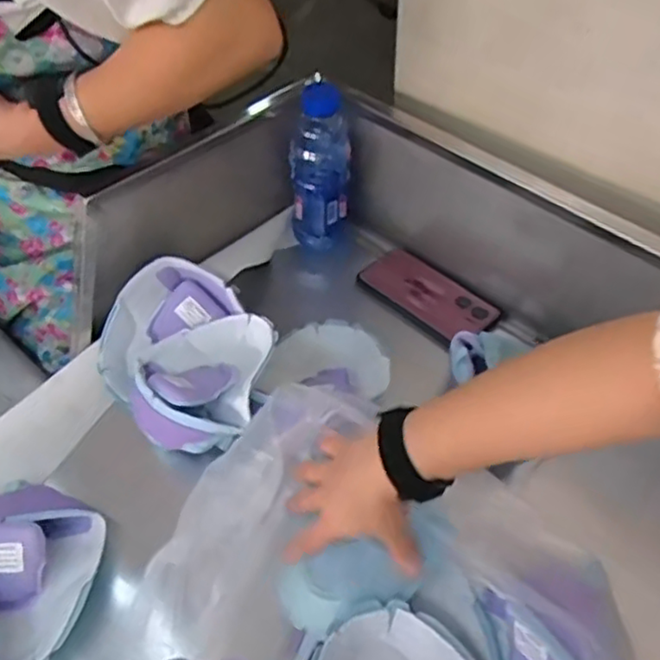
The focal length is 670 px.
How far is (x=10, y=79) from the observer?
24.83 inches

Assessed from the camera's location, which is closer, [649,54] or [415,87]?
[649,54]

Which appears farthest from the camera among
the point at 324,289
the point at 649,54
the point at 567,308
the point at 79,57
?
the point at 324,289

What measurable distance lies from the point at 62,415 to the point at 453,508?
1.308ft

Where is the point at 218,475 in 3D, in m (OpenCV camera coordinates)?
(-0.086, 0.113, 0.520)

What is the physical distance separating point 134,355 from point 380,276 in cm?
30.4

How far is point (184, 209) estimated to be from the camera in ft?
2.79

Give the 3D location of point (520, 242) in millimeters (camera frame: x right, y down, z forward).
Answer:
(224, -103, 792)

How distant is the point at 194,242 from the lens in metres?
0.87

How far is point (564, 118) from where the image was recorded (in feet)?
2.13

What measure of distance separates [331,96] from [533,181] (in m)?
0.24

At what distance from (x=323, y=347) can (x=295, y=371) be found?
40mm

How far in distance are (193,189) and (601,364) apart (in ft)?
1.97

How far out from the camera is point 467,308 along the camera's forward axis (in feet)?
2.55

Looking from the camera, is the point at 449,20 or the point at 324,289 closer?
the point at 449,20

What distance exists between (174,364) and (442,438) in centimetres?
37.2

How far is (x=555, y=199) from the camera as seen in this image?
0.64 meters

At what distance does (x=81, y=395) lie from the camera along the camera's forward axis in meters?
0.69

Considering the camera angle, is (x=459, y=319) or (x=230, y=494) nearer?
(x=230, y=494)

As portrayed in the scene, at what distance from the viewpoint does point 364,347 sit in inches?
28.44

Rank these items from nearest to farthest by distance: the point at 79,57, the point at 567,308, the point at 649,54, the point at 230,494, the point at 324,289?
the point at 230,494
the point at 649,54
the point at 79,57
the point at 567,308
the point at 324,289

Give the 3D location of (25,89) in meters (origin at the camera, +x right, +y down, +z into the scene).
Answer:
(-0.296, -0.234, 0.653)

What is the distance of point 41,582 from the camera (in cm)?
57.9
